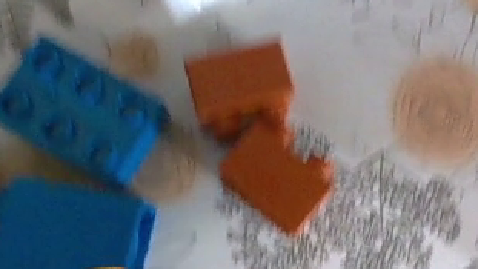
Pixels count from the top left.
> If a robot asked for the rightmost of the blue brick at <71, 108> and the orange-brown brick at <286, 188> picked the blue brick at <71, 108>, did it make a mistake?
yes
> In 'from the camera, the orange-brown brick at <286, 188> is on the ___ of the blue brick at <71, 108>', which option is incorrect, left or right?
left
